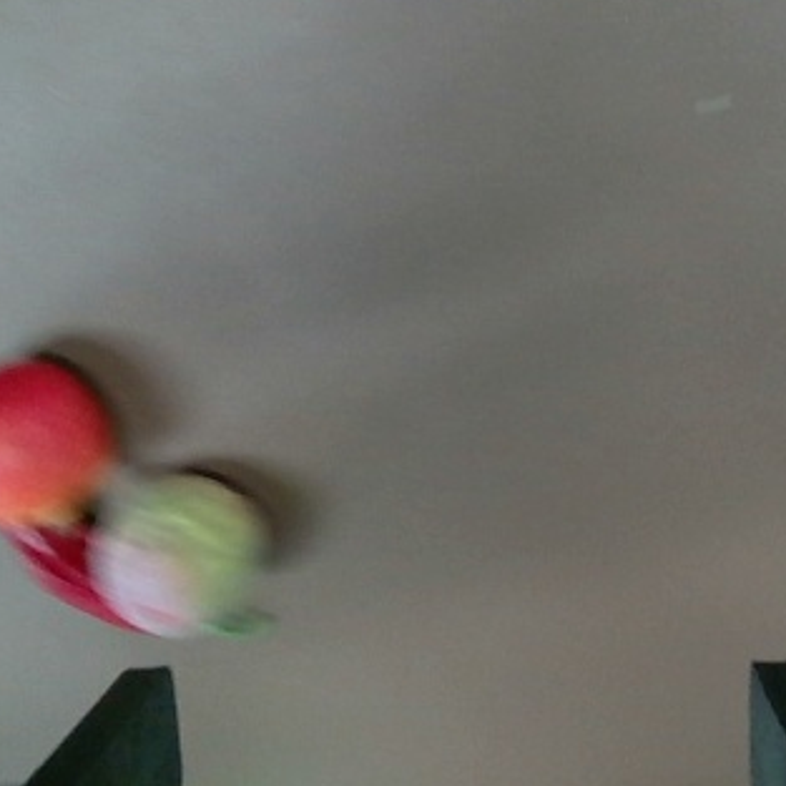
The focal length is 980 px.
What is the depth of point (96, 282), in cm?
46.3
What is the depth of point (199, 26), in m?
0.393
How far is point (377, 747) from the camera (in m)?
0.586
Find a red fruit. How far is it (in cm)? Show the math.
Pixel: (23, 438)
Edge pixels: (21, 362), (21, 526)
Span in pixels = 526 - 362 = 164 px
Real span ≈ 8.0 cm
Depth = focal length × real span / span in pixels = 980 × 8.0 / 164 = 47.8 cm
